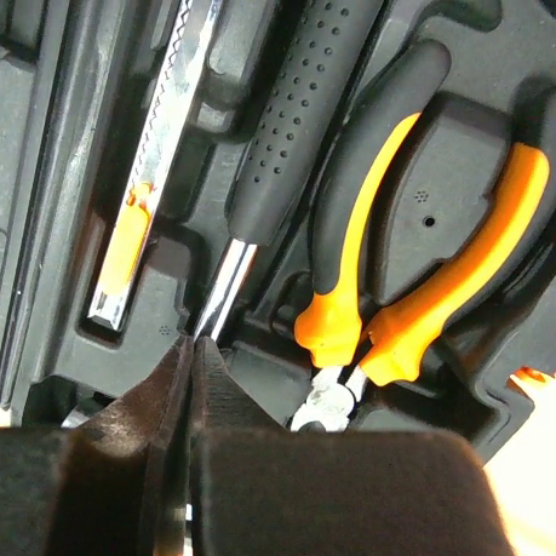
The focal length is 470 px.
The remaining forward travel before the fingers are even with the hammer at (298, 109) is 0.033m.
To center on the hammer, the arm must translate right.
